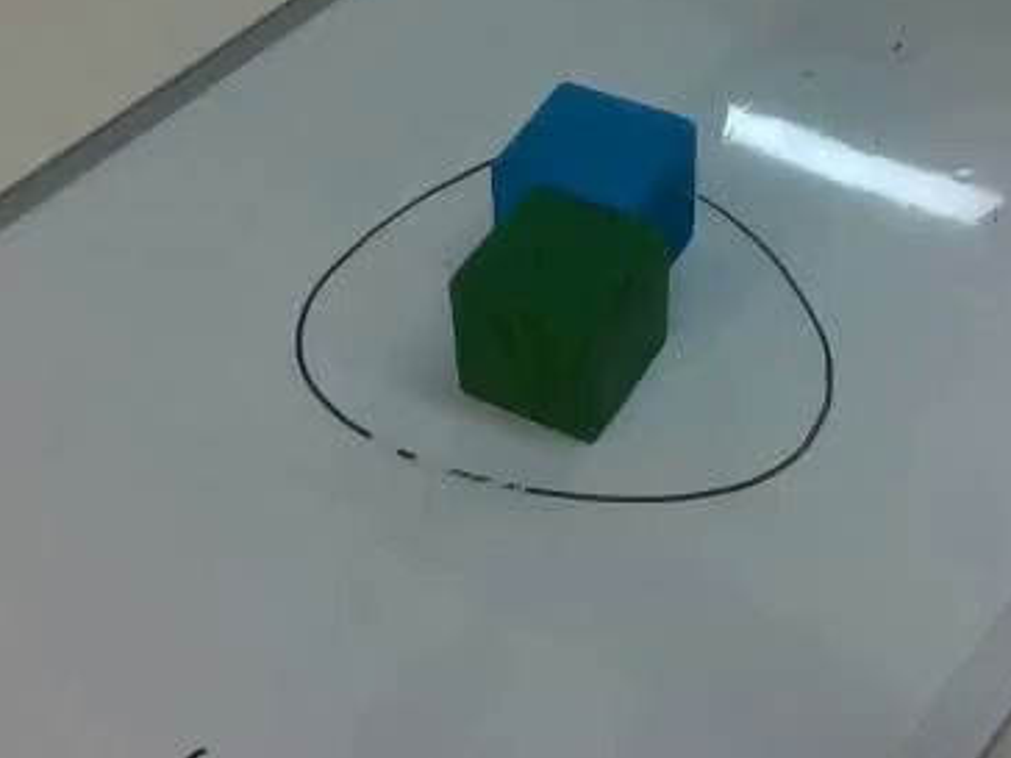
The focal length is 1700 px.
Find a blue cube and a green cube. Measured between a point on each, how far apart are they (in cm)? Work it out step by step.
Blue cube: pixel (615, 154), depth ≈ 53.1 cm
Green cube: pixel (559, 301), depth ≈ 48.8 cm
Difference in the image plane ≈ 5.1 cm
Depth difference = 53.1 - 48.8 = 4.3 cm
Straight-line distance = √(difference in the image plane² + depth difference²) = √(5.1² + 4.3²) = 6.7 cm
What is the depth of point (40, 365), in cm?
55.8
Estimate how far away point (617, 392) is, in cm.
51.8
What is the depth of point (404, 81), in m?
0.653
